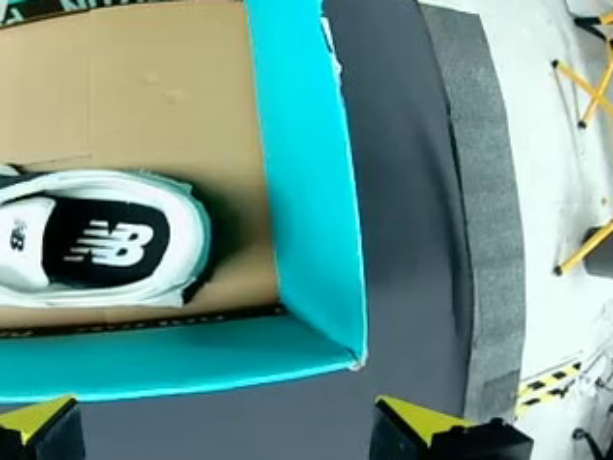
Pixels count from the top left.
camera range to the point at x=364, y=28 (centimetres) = 36.7
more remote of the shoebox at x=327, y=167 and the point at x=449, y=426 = shoebox at x=327, y=167
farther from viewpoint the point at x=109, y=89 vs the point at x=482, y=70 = point at x=482, y=70
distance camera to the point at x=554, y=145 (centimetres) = 147.9
